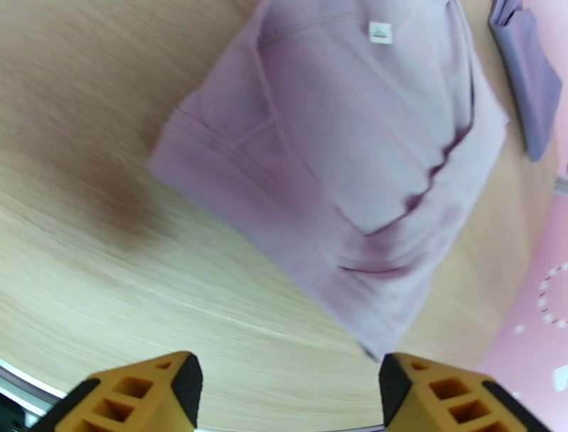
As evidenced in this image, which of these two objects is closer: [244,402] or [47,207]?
[47,207]

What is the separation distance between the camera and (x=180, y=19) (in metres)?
0.10

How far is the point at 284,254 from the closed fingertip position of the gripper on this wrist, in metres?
0.06

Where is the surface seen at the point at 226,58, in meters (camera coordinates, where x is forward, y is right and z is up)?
(0.116, -0.027, 0.073)

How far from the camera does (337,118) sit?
0.14m

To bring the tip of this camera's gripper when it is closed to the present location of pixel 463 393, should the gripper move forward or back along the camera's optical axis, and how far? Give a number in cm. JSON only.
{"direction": "back", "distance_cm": 3.1}

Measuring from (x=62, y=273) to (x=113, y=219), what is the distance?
39 millimetres

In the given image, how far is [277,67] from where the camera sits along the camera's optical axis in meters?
0.12

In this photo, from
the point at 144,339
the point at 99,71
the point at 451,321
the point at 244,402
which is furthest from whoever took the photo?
the point at 451,321

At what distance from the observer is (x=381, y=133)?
14.9 centimetres

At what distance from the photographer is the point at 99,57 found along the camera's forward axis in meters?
0.09

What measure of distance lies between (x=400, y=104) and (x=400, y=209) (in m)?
0.06

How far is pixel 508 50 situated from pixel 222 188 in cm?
33.6

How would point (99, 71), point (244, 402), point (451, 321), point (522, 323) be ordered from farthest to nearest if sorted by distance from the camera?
1. point (522, 323)
2. point (451, 321)
3. point (244, 402)
4. point (99, 71)

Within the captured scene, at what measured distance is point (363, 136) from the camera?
0.14 m

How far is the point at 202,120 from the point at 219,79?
0.02 metres

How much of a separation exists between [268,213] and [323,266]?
37mm

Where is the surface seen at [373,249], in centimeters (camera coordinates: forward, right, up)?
(15.9, 4.7, -1.5)

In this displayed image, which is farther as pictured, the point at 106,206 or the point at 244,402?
the point at 244,402

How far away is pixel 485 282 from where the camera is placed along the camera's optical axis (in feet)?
1.12

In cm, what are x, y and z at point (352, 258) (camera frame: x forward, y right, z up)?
(15.2, 3.4, -1.8)

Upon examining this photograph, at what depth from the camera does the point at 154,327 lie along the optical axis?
13.8cm

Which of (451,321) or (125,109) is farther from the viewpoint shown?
(451,321)

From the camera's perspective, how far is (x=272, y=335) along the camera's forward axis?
0.18 metres

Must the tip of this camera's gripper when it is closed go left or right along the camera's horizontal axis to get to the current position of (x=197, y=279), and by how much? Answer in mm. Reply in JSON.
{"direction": "left", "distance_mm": 47}

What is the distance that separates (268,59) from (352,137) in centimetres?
5.7

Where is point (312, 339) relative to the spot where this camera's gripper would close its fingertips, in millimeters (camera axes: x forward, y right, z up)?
(104, 15, -32)
